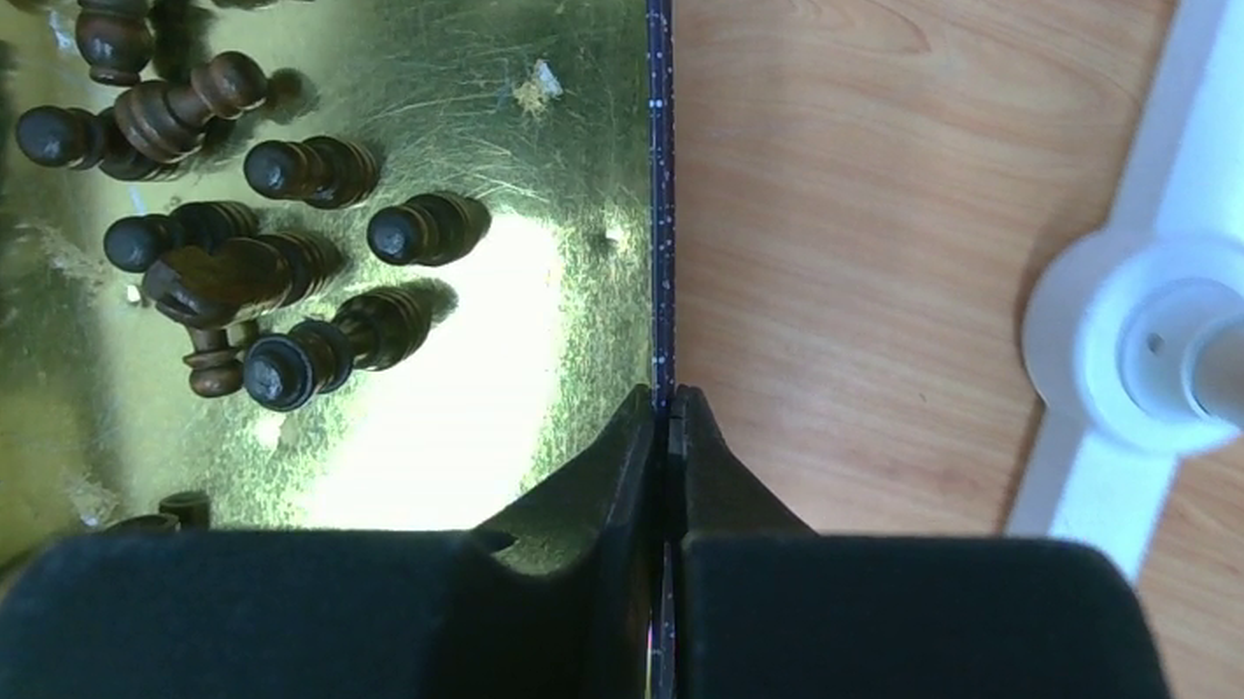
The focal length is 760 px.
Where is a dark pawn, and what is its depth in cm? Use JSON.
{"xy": [428, 232], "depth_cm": 16.2}
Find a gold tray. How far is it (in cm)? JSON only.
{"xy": [402, 58], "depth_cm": 16.8}
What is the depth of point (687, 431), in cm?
11.3
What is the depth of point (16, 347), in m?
0.18
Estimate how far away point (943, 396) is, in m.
0.22
